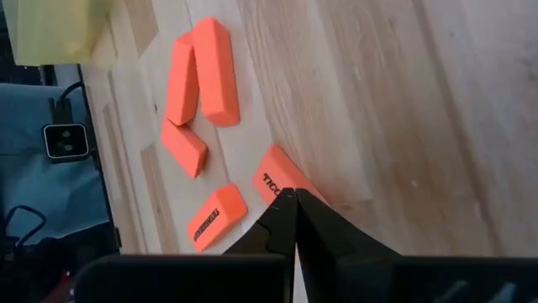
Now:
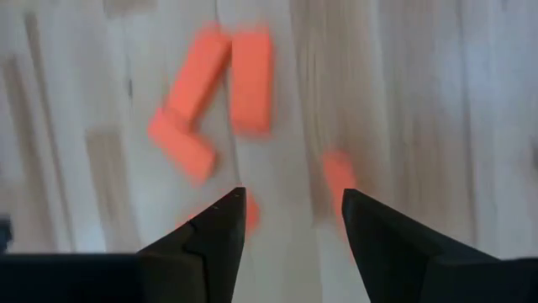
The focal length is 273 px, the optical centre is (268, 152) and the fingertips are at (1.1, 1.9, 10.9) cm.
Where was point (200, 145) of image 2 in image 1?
[190, 144]
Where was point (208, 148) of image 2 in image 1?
[196, 146]
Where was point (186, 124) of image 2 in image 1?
[180, 128]
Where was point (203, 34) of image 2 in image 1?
[176, 42]
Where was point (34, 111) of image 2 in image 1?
[118, 142]
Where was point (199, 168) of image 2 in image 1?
[191, 165]
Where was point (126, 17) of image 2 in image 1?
[147, 51]
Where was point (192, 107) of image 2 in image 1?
[181, 110]
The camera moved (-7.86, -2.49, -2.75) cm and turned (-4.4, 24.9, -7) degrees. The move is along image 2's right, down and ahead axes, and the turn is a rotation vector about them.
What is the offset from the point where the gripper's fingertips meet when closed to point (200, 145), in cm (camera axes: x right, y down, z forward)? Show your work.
In image 1: (190, 144)
Lens distortion: small
With the camera's turn undone = (190, 144) rotated by (4.4, -24.9, 7) degrees = (35, 97)
Disparity in x = 35 − 200 = -165 px
Pixels from centre = 35 − 268 = -233 px
Depth = (focal length × move right − pixels from centre × move ahead) ÷ disparity = (273 × (-7.86) − (-233) × (-2.75)) ÷ (-165) = (-2145.78 − 640.75) ÷ (-165) = -2786.53 ÷ (-165) = 16.9 cm
Right of the camera = (x − centre x) × depth ÷ focal length = (200 − 268) × 16.9 ÷ 273 = -4.2 cm
Down from the camera = (y − centre y) × depth ÷ focal length = (145 − 152) × 16.9 ÷ 273 = -0.4 cm
Offset = (right, down, depth) − fingertips = (-4.2, -0.4, 16.9) − (1.1, 1.9, 10.9) = (-5.3, -2.3, 6.0) cm
Between the fingers? no
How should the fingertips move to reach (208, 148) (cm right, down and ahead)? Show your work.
In image 1: (196, 146)
Lens distortion: small
With the camera's turn undone = (196, 146) rotated by (4.4, -24.9, 7) degrees = (44, 101)
Disparity in x = 44 − 208 = -164 px
Pixels from centre = 44 − 268 = -224 px
Depth = (focal length × move right − pixels from centre × move ahead) ÷ disparity = (273 × (-7.86) − (-224) × (-2.75)) ÷ (-164) = (-2145.78 − 616) ÷ (-164) = -2761.78 ÷ (-164) = 16.8 cm
Right of the camera = (x − centre x) × depth ÷ focal length = (208 − 268) × 16.8 ÷ 273 = -3.7 cm
Down from the camera = (y − centre y) × depth ÷ focal length = (148 − 152) × 16.8 ÷ 273 = -0.2 cm
Offset = (right, down, depth) − fingertips = (-3.7, -0.2, 16.8) − (1.1, 1.9, 10.9) = (-4.8, -2.1, 5.9) cm
Between the fingers? no
